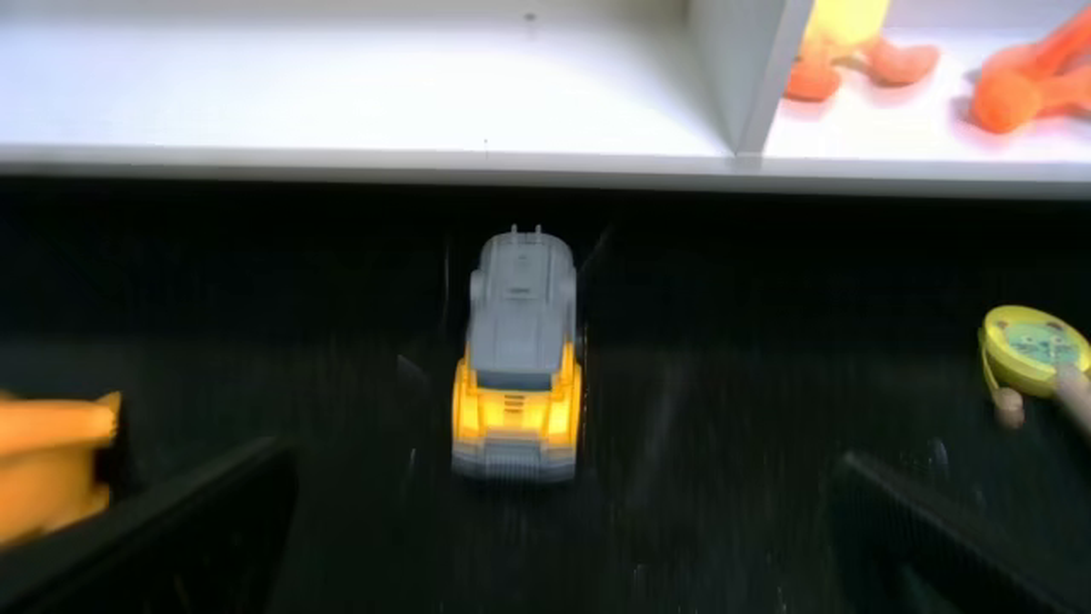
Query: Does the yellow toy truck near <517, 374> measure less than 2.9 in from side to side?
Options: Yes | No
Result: Yes
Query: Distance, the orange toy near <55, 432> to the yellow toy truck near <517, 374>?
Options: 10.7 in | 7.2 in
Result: 7.2 in
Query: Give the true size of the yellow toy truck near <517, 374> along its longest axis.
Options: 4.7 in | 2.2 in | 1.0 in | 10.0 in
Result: 4.7 in
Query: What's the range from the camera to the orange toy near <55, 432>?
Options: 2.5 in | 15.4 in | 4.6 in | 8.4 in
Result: 8.4 in
